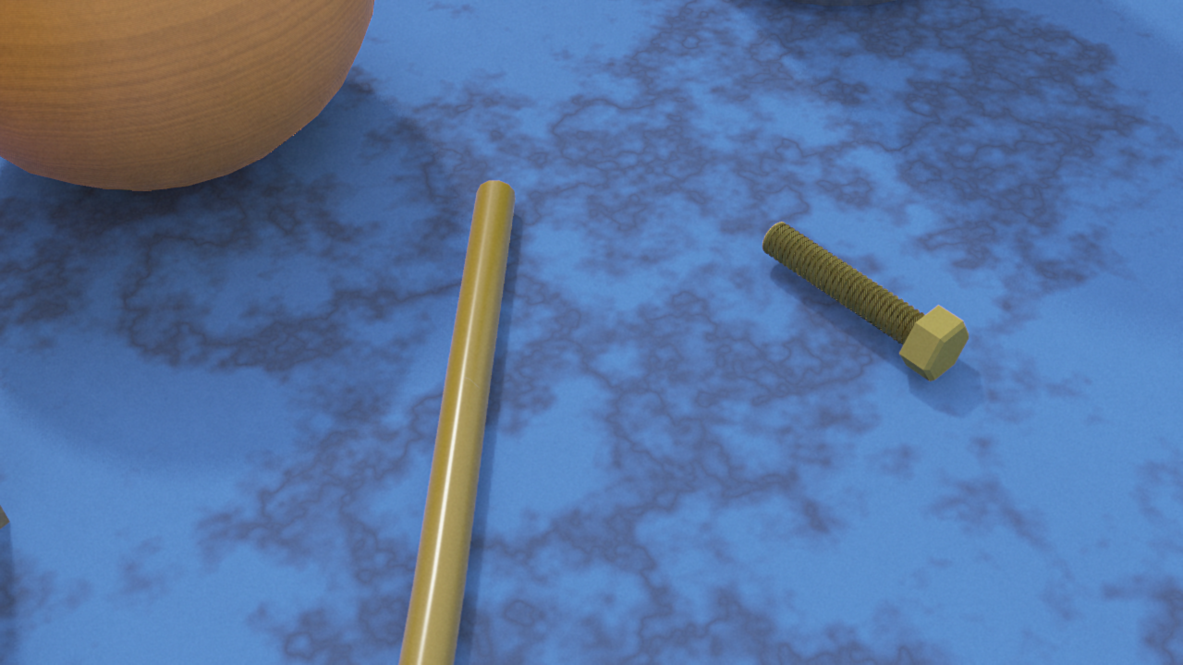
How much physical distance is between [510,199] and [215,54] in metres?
0.054

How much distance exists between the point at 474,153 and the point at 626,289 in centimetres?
4.5

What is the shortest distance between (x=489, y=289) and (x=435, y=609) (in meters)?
0.058

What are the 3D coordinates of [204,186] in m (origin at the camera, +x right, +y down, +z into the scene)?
(-0.069, -0.026, 0.234)

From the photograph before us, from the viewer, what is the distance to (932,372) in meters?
0.195

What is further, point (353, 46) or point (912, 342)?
point (353, 46)

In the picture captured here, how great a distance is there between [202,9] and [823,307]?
0.104 m

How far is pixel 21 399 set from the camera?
0.200 meters

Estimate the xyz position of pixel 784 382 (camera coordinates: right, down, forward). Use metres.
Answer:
(0.029, 0.008, 0.199)

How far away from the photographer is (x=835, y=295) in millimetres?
205

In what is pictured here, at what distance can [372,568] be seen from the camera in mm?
178

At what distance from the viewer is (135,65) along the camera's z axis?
0.189 meters

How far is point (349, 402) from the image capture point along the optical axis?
0.651ft

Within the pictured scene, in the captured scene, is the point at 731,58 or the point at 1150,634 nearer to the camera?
the point at 1150,634

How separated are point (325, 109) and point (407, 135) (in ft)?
0.060

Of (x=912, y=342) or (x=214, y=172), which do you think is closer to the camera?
(x=912, y=342)

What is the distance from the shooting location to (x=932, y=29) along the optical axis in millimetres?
263

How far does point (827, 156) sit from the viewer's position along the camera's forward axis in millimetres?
236

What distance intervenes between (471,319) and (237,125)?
0.048 metres

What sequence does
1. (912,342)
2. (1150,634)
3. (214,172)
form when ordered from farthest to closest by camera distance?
1. (214,172)
2. (912,342)
3. (1150,634)

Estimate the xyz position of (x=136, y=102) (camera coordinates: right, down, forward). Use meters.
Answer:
(-0.067, -0.034, 0.193)

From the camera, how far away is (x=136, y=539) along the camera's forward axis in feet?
0.597

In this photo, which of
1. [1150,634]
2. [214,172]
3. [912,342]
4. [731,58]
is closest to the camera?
[1150,634]
